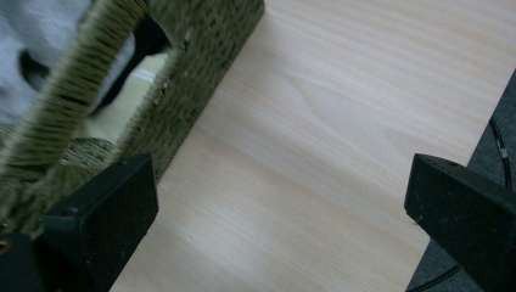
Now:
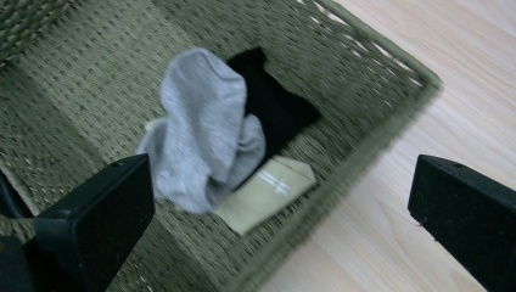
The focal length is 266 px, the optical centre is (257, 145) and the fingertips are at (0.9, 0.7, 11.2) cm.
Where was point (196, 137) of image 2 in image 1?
[11, 23]
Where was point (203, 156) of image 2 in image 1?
[23, 39]
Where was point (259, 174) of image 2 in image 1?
[134, 73]
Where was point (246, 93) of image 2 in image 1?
out of view
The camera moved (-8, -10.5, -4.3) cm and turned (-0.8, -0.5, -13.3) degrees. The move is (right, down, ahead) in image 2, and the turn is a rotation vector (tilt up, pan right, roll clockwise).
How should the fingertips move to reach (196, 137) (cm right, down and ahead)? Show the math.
In image 1: (11, 23)
Lens distortion: small
Corrected for the turn = (11, 23) rotated by (0.8, 0.5, 13.3) degrees = (48, -34)
Parallax in y = -34 - 137 = -171 px
Pixels from centre = -34 - 145 = -179 px
Depth = (focal length * move down - pixels from centre * move ahead) / parallax = (266 * (-10.5) - (-179) * (-4.3)) / (-171) = (-2793 - 769.7) / (-171) = -3562.7 / (-171) = 20.8 cm
Right of the camera = (x - centre x) * depth / focal length = (196 - 257) * 20.8 / 266 = -4.8 cm
Down from the camera = (y - centre y) * depth / focal length = (137 - 145) * 20.8 / 266 = -0.6 cm
Offset = (right, down, depth) - fingertips = (-4.8, -0.6, 20.8) - (0.9, 0.7, 11.2) = (-5.7, -1.3, 9.6) cm
Between the fingers? no
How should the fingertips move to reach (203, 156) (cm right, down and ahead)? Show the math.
In image 1: (23, 39)
Lens distortion: small
Corrected for the turn = (23, 39) rotated by (0.8, 0.5, 13.3) degrees = (56, -15)
Parallax in y = -15 - 156 = -171 px
Pixels from centre = -15 - 145 = -160 px
Depth = (focal length * move down - pixels from centre * move ahead) / parallax = (266 * (-10.5) - (-160) * (-4.3)) / (-171) = (-2793 - 688) / (-171) = -3481 / (-171) = 20.4 cm
Right of the camera = (x - centre x) * depth / focal length = (203 - 257) * 20.4 / 266 = -4.1 cm
Down from the camera = (y - centre y) * depth / focal length = (156 - 145) * 20.4 / 266 = 0.8 cm
Offset = (right, down, depth) - fingertips = (-4.1, 0.8, 20.4) - (0.9, 0.7, 11.2) = (-5.0, 0.1, 9.2) cm
Between the fingers? no
